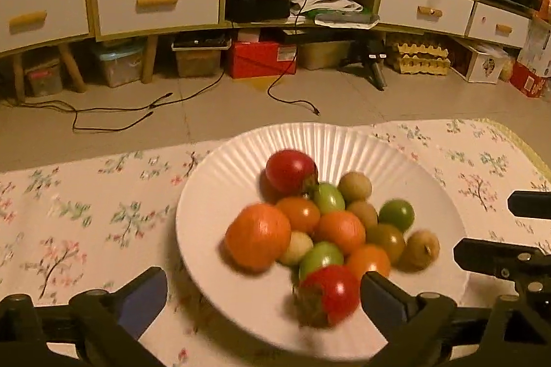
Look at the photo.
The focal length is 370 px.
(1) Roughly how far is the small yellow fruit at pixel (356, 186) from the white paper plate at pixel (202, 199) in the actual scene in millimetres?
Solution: 119 millimetres
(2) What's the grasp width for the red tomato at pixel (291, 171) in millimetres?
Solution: 39 millimetres
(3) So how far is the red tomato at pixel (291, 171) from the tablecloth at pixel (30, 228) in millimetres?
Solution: 219 millimetres
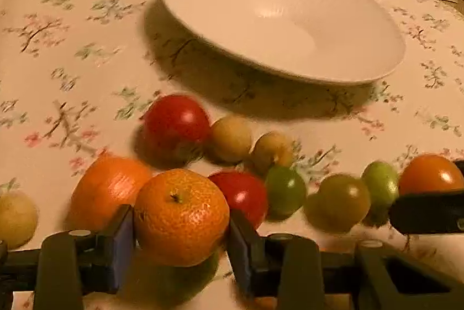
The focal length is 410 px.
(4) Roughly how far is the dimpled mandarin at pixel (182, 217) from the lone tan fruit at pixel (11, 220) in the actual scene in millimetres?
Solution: 93 millimetres
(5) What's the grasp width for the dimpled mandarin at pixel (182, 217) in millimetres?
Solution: 34 millimetres
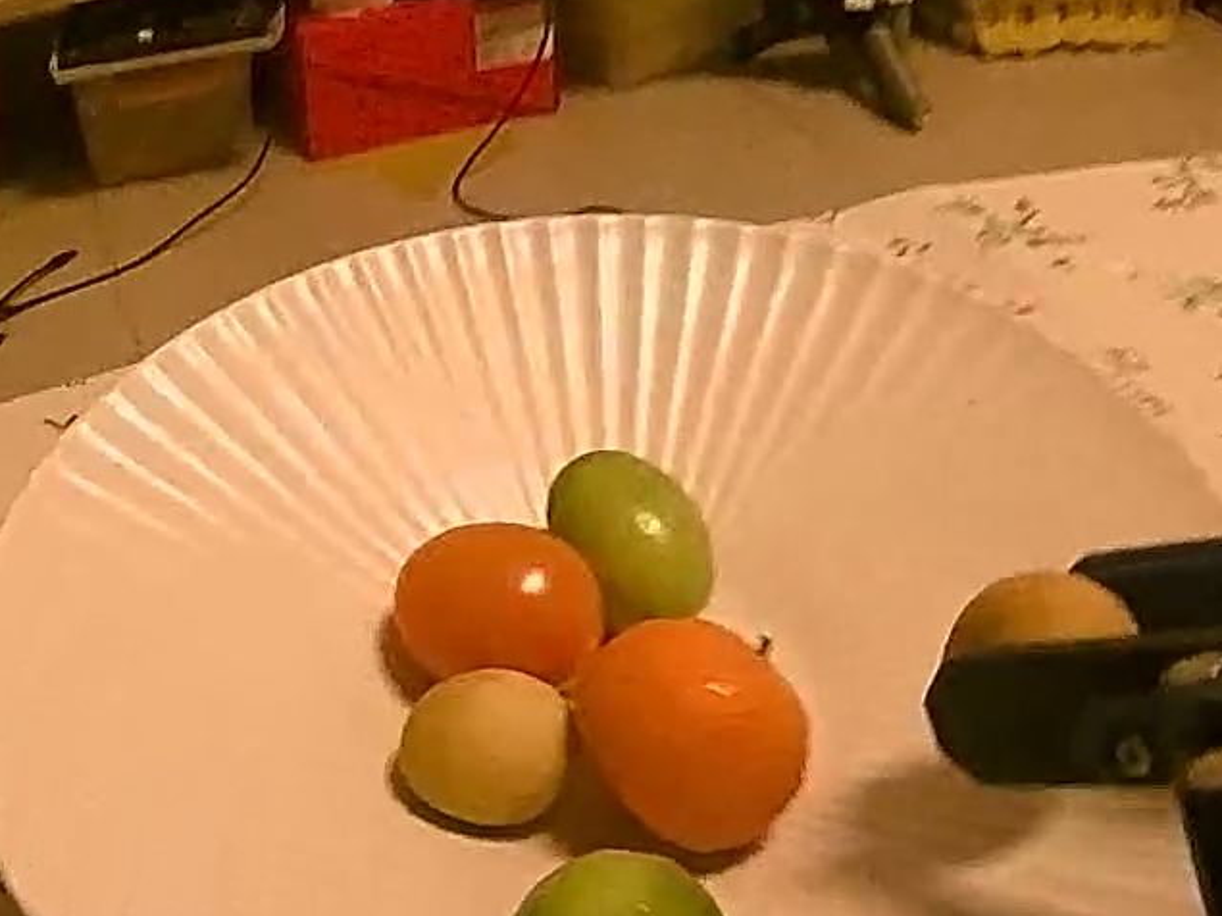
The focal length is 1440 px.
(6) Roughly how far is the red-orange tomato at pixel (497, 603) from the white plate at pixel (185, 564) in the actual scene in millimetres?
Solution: 56 millimetres
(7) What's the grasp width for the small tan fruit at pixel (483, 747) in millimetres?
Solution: 27 millimetres
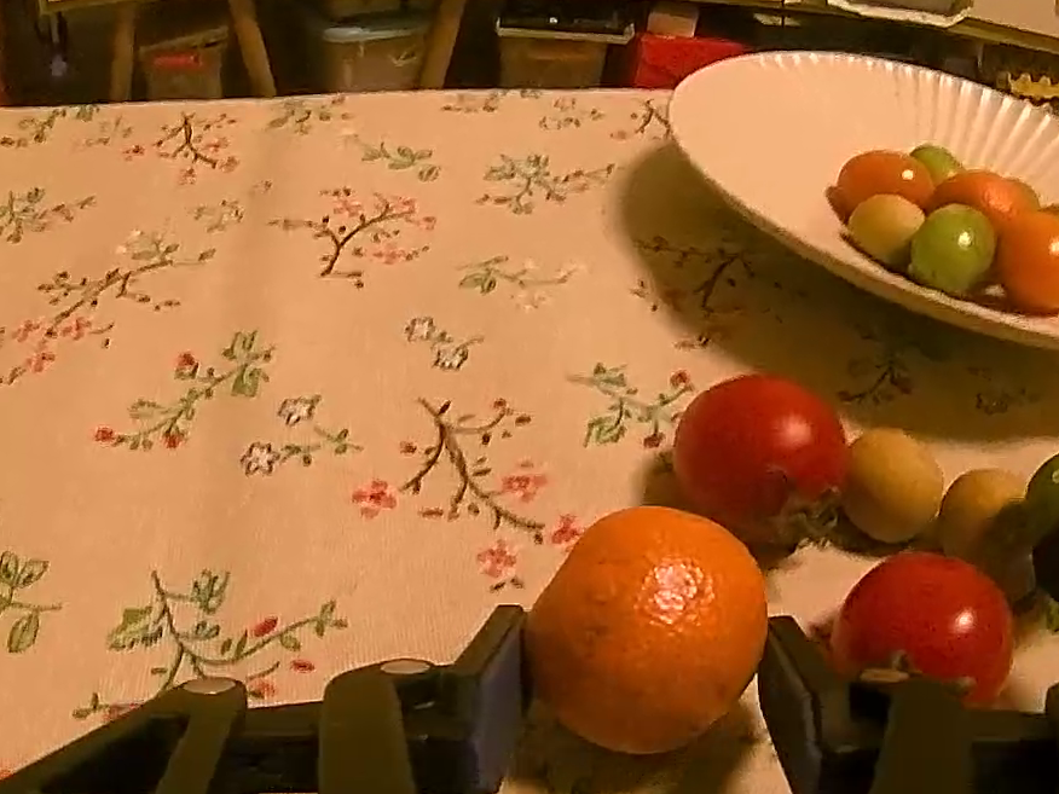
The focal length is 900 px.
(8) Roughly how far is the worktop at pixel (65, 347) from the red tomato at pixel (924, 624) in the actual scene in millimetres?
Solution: 232 millimetres
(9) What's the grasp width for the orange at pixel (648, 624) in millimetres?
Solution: 35 millimetres
